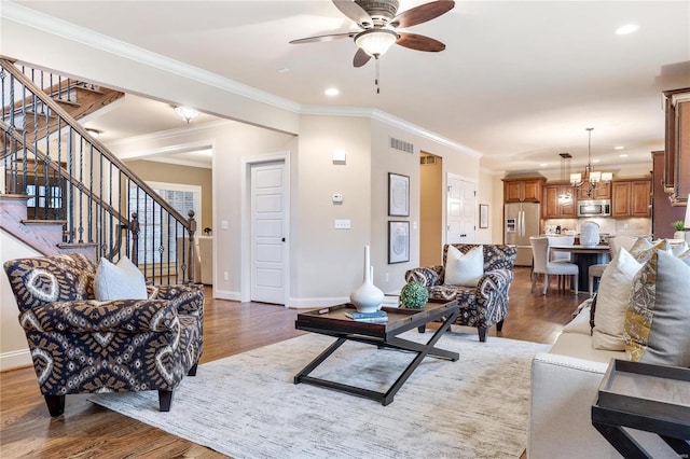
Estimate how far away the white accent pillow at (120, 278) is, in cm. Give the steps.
Opposite edges: (93, 287), (147, 288)
True size ≈ 31.7 cm
Size in pixels = √((147 - 93)² + (288 - 287)²) = 54 px
Focal length ≈ 430 px
Distance from the camera = focal length × true size / size in pixels = 430 × 31.7 / 54 = 252.4 cm
